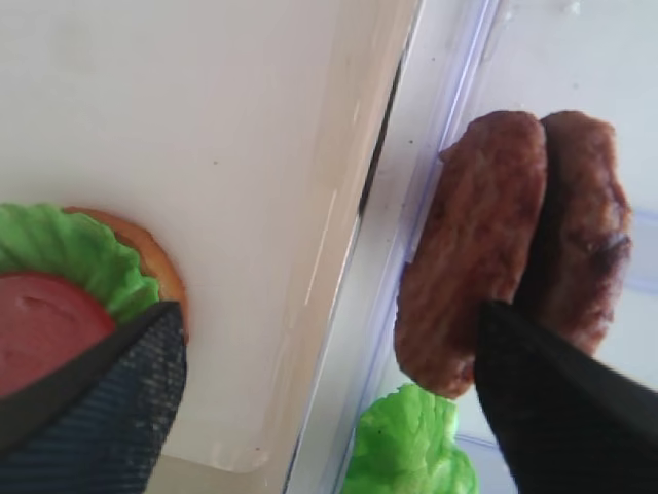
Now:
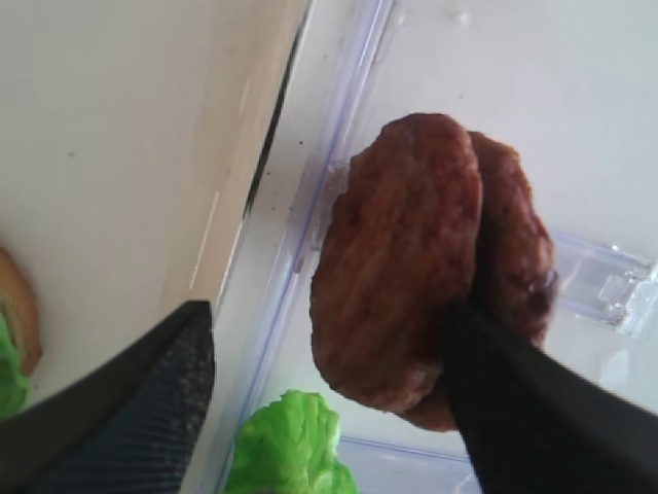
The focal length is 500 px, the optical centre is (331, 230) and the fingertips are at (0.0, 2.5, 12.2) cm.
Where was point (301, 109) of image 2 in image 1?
[411, 110]
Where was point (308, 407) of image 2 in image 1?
[425, 399]
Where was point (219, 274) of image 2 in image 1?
[334, 278]
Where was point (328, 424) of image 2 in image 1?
[445, 414]
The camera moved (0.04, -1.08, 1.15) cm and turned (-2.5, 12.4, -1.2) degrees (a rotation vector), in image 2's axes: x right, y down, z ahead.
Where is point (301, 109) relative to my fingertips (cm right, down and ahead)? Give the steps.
In image 1: (411, 110)
Lens distortion: small
Without the rotation = (411, 110) rotated by (2.5, -12.4, 1.2) degrees = (305, 89)
Disparity in y = 89 - 109 = -20 px
Pixels from centre = 89 - 230 = -141 px
Depth = (focal length * move down - pixels from centre * move ahead) / disparity = (500 * (-1.08) - (-141) * 1.15) / (-20) = (-540 - (-162.15)) / (-20) = -377.85 / (-20) = 18.9 cm
Right of the camera = (x - centre x) * depth / focal length = (301 - 331) * 18.9 / 500 = -1.1 cm
Down from the camera = (y - centre y) * depth / focal length = (109 - 230) * 18.9 / 500 = -4.6 cm
Offset = (right, down, depth) - fingertips = (-1.1, -4.6, 18.9) - (0.0, 2.5, 12.2) = (-1.1, -7.1, 6.7) cm
Between the fingers? no
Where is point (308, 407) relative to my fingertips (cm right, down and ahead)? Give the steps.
In image 1: (425, 399)
Lens distortion: small
Without the rotation = (425, 399) rotated by (2.5, -12.4, 1.2) degrees = (312, 373)
Disparity in y = 373 - 407 = -34 px
Pixels from centre = 373 - 230 = 143 px
Depth = (focal length * move down - pixels from centre * move ahead) / disparity = (500 * (-1.08) - 143 * 1.15) / (-34) = (-540 - 164.45) / (-34) = -704.45 / (-34) = 20.7 cm
Right of the camera = (x - centre x) * depth / focal length = (308 - 331) * 20.7 / 500 = -1.0 cm
Down from the camera = (y - centre y) * depth / focal length = (407 - 230) * 20.7 / 500 = 7.3 cm
Offset = (right, down, depth) - fingertips = (-1.0, 7.3, 20.7) - (0.0, 2.5, 12.2) = (-1.0, 4.8, 8.5) cm
Between the fingers? no
